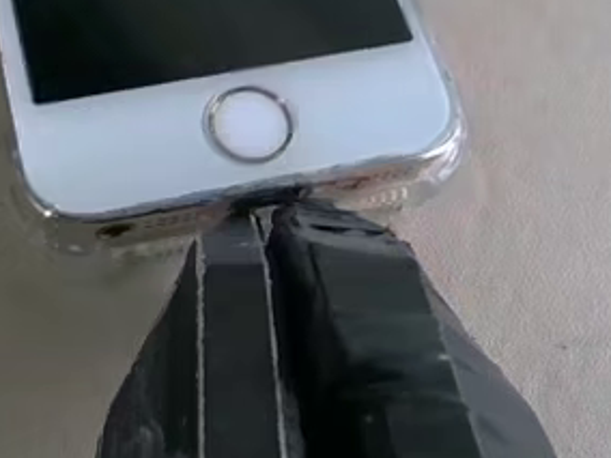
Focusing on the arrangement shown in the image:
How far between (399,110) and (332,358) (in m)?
0.047

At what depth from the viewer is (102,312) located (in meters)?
0.105

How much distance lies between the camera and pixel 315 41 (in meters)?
0.106

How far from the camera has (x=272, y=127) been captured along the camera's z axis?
0.332 ft

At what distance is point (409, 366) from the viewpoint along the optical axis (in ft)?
0.217

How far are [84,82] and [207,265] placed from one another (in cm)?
3.1

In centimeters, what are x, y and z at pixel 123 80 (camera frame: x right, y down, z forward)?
(-2.2, -1.8, 9.8)

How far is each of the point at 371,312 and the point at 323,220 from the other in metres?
0.023

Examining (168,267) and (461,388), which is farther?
(168,267)

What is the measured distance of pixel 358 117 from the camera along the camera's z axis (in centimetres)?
10.5

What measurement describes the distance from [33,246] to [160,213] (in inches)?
0.84

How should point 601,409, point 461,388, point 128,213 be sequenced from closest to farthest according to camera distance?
1. point 461,388
2. point 128,213
3. point 601,409

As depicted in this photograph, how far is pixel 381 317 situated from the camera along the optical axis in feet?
0.230

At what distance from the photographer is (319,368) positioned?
68mm

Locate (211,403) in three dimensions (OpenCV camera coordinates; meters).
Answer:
(-0.007, 0.013, 0.062)

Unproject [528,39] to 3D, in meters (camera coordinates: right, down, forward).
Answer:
(0.034, -0.029, 0.135)

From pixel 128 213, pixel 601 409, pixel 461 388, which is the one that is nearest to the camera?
pixel 461 388

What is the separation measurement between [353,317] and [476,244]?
0.055 metres

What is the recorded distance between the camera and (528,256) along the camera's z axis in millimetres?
122

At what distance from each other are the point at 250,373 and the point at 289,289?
15 millimetres

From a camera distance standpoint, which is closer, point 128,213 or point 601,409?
point 128,213

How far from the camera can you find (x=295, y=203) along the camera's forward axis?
101 millimetres

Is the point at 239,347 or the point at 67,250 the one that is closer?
the point at 239,347
